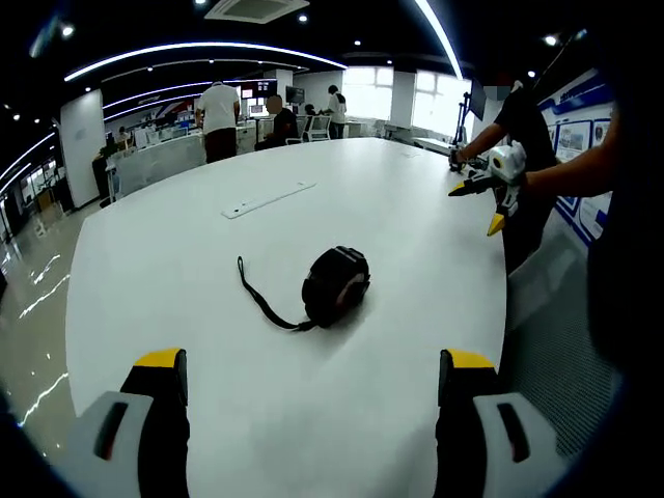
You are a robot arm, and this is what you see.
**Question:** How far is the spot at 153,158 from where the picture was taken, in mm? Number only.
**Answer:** 693

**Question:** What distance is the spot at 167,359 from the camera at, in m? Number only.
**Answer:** 0.080

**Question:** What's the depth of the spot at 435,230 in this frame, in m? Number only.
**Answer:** 0.492

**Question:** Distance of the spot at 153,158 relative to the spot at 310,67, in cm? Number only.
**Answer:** 748.3

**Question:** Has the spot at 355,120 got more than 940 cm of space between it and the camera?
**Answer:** no

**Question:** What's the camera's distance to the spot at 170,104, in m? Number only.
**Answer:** 4.051

